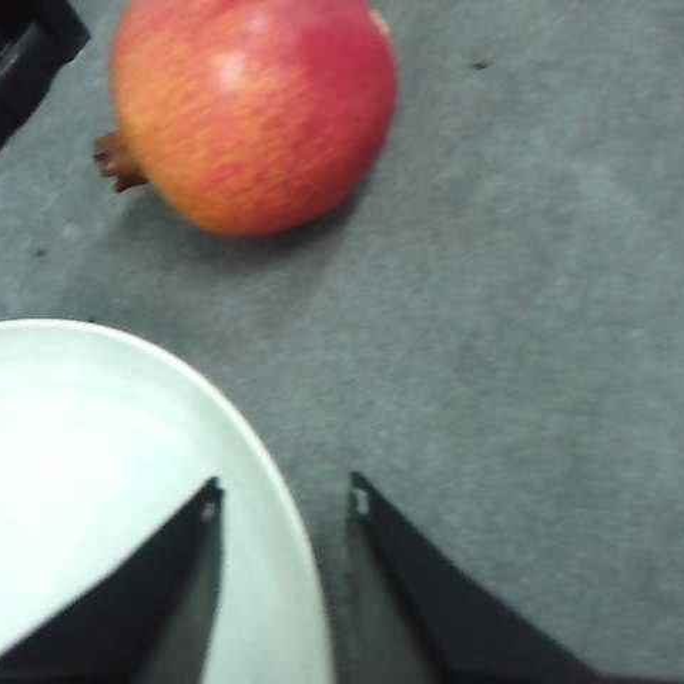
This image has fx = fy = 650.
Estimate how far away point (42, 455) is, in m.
0.20
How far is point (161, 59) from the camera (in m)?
0.16
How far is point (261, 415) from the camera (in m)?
0.18
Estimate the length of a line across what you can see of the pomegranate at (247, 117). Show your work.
Actual size ≈ 7.2 cm
Edges: (117, 117), (389, 117)
Apparent size = 389 - 117 = 272 px
